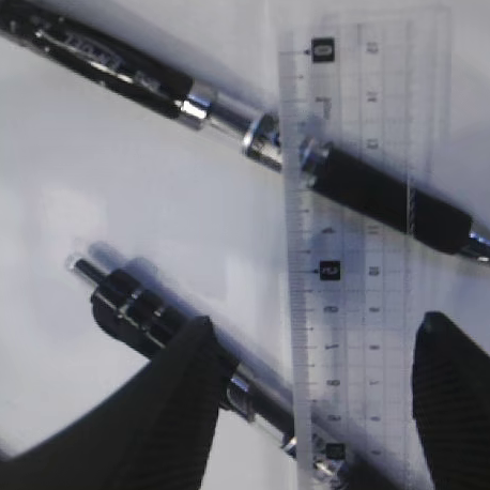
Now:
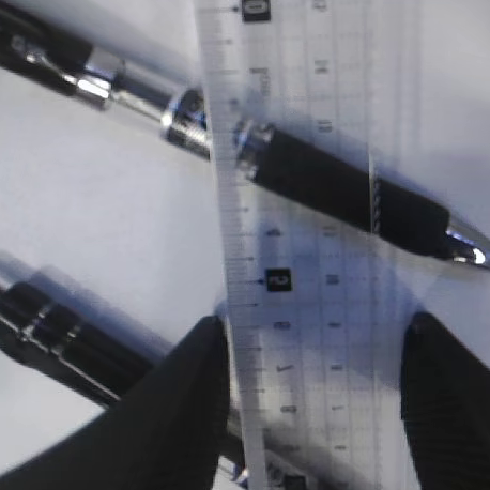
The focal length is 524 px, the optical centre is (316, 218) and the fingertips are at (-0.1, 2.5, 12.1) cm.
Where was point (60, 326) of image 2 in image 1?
[148, 307]
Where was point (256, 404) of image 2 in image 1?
[306, 378]
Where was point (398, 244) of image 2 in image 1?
[428, 244]
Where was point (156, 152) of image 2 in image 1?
[235, 165]
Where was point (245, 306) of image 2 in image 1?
[302, 292]
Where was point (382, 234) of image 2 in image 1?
[416, 235]
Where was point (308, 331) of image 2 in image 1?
[352, 314]
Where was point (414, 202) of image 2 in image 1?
[442, 209]
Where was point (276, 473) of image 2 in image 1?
[319, 441]
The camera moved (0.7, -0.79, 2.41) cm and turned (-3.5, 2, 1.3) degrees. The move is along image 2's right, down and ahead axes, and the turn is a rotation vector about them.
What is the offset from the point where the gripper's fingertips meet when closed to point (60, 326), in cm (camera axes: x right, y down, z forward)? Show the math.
In image 1: (148, 307)
Lens distortion: small
With the camera's turn undone = (148, 307) rotated by (3.5, -2, -1.3) degrees = (131, 279)
Parallax in x = 131 − 60 = 71 px
Pixels from centre = 131 − 316 = -185 px
Depth = (focal length × move right − pixels from centre × move ahead) ÷ parallax = (524 × 0.7 − (-185) × 2.41) ÷ 71 = (366.8 − (-445.85)) ÷ 71 = 812.65 ÷ 71 = 11.4 cm
Right of the camera = (x − centre x) × depth ÷ focal length = (60 − 316) × 11.4 ÷ 524 = -5.6 cm
Down from the camera = (y − centre y) × depth ÷ focal length = (326 − 218) × 11.4 ÷ 524 = 2.3 cm
From the fingertips = (right, down, depth) − fingertips = (-5.6, 2.3, 11.4) − (-0.1, 2.5, 12.1) = (-5.5, -0.2, -0.7) cm
Between the fingers? no
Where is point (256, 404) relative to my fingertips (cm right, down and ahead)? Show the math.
In image 1: (306, 378)
Lens distortion: small
With the camera's turn undone = (306, 378) rotated by (3.5, -2, -1.3) degrees = (291, 344)
Parallax in y = 344 − 404 = -60 px
Pixels from centre = 344 − 218 = 126 px
Depth = (focal length × move down − pixels from centre × move ahead) ÷ parallax = (524 × (-0.79) − 126 × 2.41) ÷ (-60) = (-413.96 − 303.66) ÷ (-60) = -717.62 ÷ (-60) = 12.0 cm
Right of the camera = (x − centre x) × depth ÷ focal length = (256 − 316) × 12.0 ÷ 524 = -1.4 cm
Down from the camera = (y − centre y) × depth ÷ focal length = (404 − 218) × 12.0 ÷ 524 = 4.3 cm
From the fingertips = (right, down, depth) − fingertips = (-1.4, 4.3, 12.0) − (-0.1, 2.5, 12.1) = (-1.3, 1.8, -0.1) cm
Between the fingers? maybe
